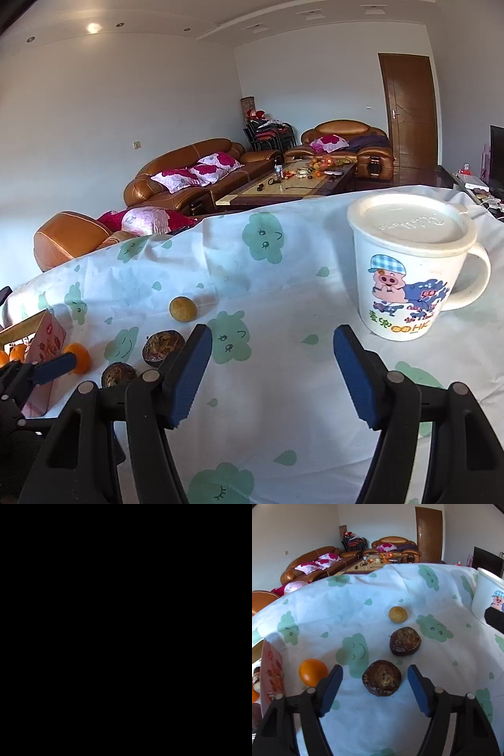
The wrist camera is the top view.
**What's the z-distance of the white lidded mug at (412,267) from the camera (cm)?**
Looking through the camera, the white lidded mug at (412,267) is about 11.5 cm away.

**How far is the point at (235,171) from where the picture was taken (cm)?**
Looking through the camera, the point at (235,171) is about 285.5 cm away.

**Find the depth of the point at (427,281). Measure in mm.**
The range from the camera to the point at (427,281) is 114 mm.

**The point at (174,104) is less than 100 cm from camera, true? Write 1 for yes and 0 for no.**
0

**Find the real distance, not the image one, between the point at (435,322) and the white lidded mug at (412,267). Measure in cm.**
The 3D distance between the point at (435,322) and the white lidded mug at (412,267) comes to 9.6 cm.

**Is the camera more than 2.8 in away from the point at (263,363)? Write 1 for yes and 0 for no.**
1

